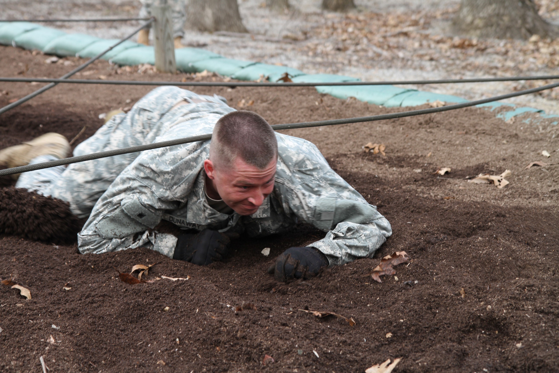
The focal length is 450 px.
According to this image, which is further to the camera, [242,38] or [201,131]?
[242,38]

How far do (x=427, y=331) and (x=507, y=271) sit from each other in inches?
23.0

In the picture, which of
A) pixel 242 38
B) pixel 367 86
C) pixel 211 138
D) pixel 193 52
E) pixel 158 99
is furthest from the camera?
pixel 242 38

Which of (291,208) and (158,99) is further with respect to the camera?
(158,99)

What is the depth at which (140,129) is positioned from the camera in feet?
10.3

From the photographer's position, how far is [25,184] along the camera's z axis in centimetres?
314

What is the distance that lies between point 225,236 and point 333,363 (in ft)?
3.54

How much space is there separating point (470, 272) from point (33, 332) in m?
1.91

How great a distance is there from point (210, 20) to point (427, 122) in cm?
665

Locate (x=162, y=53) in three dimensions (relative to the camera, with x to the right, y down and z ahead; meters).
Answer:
(-1.58, -1.79, 6.12)

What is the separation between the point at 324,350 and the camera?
1702 millimetres

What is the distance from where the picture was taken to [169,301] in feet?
6.61

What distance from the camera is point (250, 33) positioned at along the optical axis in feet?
32.1

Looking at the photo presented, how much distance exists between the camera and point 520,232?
95.9 inches

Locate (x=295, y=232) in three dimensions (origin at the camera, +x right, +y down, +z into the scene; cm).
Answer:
(10, 29, 287)

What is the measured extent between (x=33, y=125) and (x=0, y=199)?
6.63 feet

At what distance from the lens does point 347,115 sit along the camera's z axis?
187 inches

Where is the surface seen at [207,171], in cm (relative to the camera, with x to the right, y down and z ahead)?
(-37, -8, 232)

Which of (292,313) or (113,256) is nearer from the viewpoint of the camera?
(292,313)

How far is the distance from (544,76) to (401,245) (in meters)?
1.60

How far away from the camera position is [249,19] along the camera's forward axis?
11852 millimetres

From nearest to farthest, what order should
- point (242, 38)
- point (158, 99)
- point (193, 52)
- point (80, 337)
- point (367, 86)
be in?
point (80, 337) < point (158, 99) < point (367, 86) < point (193, 52) < point (242, 38)

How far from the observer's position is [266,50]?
8359mm
